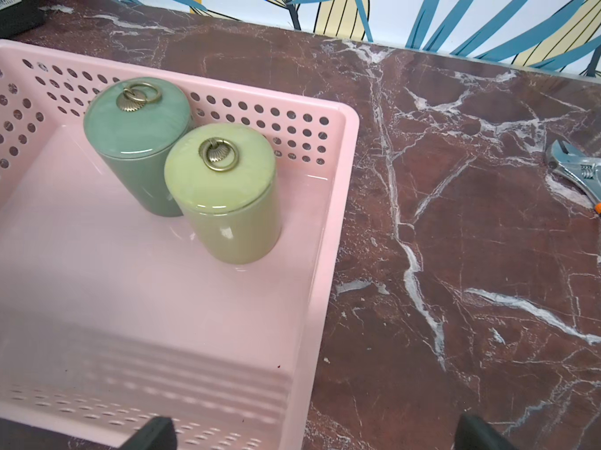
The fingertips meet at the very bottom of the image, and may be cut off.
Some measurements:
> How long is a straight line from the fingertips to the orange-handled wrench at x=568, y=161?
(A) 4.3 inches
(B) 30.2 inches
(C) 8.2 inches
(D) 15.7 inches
D
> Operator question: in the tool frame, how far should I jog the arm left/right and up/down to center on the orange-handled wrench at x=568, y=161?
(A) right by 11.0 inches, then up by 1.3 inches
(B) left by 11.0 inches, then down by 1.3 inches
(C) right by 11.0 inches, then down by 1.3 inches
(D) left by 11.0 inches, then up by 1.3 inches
A
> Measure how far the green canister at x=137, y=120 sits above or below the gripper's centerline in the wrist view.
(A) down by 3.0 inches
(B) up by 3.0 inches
B
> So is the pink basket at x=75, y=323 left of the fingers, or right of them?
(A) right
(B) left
B
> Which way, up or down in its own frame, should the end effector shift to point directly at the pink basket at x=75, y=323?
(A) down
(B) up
A
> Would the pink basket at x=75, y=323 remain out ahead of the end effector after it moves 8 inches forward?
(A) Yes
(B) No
B
